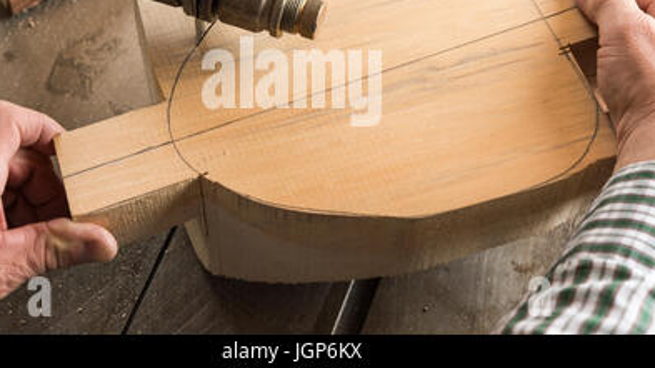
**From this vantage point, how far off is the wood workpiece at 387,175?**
78.0 cm

